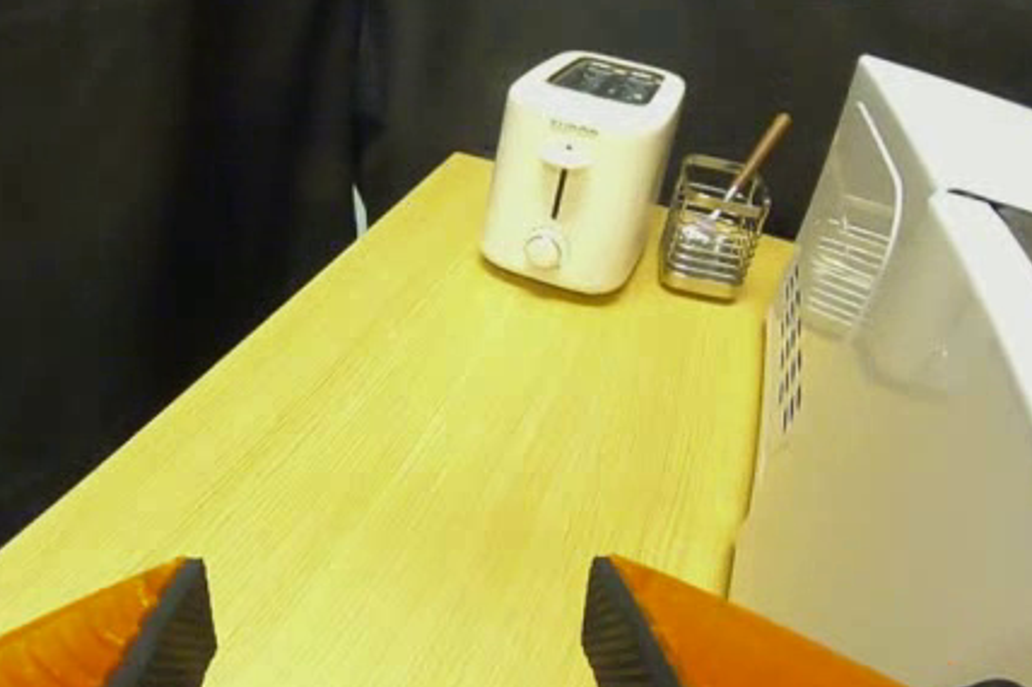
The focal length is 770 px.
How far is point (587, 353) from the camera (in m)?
0.522
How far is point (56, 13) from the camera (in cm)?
44.9
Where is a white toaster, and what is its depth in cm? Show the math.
Pixel: (579, 169)
Edges: (497, 151), (656, 191)
Size in pixels = √((656 − 497)² + (191 − 151)²) = 164 px
Physical size ≈ 12.3 cm
Depth = focal length × physical size ÷ size in pixels = 770 × 12.3 ÷ 164 = 57.8 cm
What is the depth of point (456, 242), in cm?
64.5
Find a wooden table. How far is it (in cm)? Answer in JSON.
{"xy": [435, 490], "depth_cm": 39.8}
